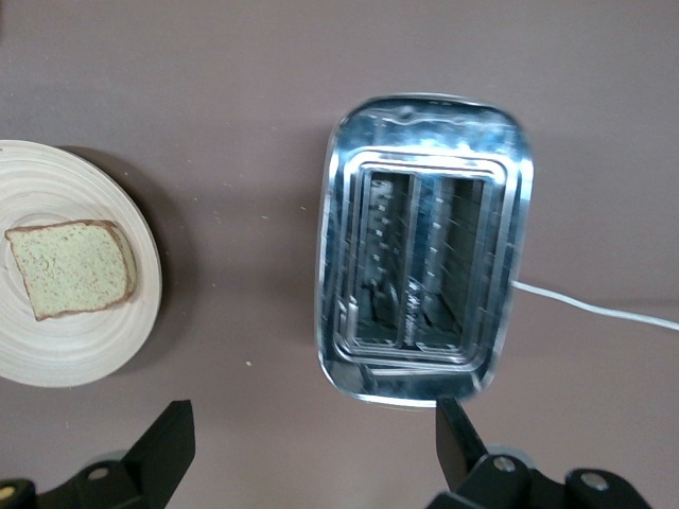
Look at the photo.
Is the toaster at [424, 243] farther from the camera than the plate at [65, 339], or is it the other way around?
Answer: the plate
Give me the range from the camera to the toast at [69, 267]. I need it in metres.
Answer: 0.508 m
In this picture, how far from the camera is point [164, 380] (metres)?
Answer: 0.554 m
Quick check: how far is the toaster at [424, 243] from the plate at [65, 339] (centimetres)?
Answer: 48.9 cm
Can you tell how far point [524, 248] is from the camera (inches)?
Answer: 19.3 in
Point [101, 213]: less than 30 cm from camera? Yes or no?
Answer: no
